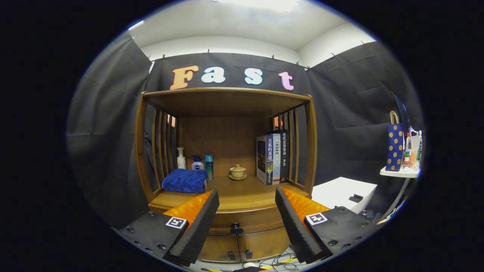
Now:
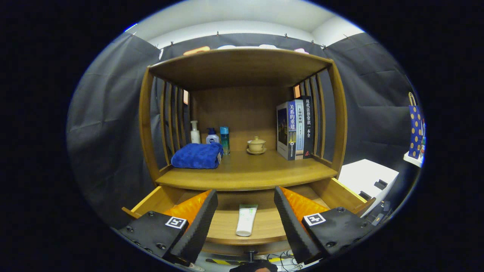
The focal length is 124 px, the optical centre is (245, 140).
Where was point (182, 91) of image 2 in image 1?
[170, 118]
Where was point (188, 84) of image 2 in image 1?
[176, 111]
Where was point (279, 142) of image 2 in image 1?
[258, 169]
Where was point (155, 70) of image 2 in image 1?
[149, 99]
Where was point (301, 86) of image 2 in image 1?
[280, 118]
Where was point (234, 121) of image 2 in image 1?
[217, 149]
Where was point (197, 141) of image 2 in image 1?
[183, 167]
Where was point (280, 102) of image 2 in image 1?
[260, 133]
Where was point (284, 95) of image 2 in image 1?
[264, 126]
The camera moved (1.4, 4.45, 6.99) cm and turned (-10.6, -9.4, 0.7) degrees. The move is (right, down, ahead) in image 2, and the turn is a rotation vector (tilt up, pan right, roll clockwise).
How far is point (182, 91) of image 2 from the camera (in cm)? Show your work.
Match in image 1: (170, 118)
Lens distortion: too large to triangulate
Estimated depth ≈ 51.9 cm
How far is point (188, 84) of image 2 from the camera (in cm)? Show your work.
Match in image 1: (176, 111)
Lens distortion: too large to triangulate
Estimated depth ≈ 48.1 cm
